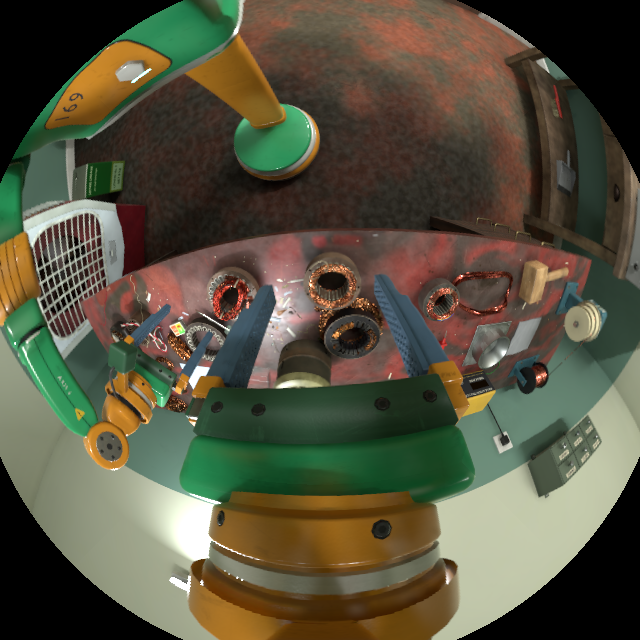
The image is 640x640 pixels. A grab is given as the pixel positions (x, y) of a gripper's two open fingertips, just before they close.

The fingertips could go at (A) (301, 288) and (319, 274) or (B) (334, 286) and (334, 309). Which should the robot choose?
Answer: B

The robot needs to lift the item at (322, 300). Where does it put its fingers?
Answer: [[298, 283], [322, 280]]

